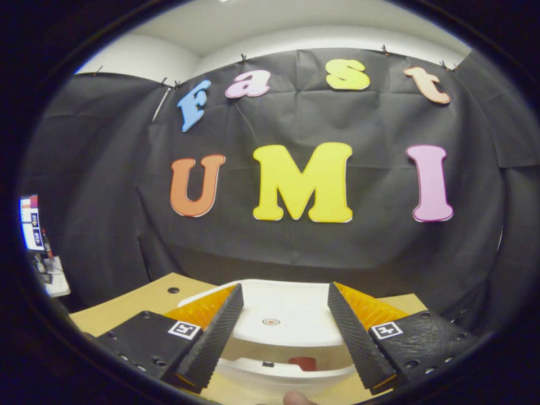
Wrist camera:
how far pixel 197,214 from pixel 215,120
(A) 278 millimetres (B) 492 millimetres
B
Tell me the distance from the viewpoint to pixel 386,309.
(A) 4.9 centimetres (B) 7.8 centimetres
B
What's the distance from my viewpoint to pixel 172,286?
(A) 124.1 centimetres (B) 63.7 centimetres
B
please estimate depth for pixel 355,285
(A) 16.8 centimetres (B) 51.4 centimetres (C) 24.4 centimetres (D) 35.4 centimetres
B
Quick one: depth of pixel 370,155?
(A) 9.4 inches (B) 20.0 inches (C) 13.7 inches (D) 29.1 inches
B
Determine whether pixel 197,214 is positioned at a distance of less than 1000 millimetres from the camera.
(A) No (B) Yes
B
